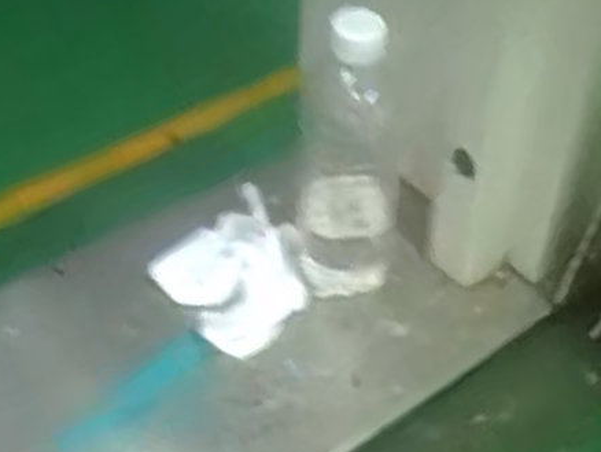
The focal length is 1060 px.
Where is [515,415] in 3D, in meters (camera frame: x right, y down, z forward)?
(0.138, 0.121, 0.683)

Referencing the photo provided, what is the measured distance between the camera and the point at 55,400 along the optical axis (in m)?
0.664

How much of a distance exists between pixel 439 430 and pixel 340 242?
0.134 metres

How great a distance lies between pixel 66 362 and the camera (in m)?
0.688

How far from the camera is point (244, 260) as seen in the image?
709 millimetres

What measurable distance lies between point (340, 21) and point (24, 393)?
30.2 centimetres

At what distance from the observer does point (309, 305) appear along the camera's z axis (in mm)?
702

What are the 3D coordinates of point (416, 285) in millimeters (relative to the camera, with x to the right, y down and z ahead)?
(78, 39, 713)

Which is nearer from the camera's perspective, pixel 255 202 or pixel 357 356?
pixel 357 356

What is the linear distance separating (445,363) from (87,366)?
0.229 metres

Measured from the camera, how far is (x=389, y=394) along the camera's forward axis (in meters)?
0.672

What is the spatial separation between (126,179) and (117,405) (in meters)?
1.170

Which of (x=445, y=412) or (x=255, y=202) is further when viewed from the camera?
(x=255, y=202)

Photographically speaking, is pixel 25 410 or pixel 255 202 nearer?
pixel 25 410

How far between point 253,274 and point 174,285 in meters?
0.052

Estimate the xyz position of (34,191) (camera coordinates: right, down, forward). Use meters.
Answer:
(-0.446, -0.059, 1.805)

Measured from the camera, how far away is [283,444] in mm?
644

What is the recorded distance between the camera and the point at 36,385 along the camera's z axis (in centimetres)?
67.3

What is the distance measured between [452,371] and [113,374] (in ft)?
0.708

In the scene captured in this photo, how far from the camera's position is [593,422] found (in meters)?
0.680

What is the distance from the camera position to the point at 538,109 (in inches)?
24.80
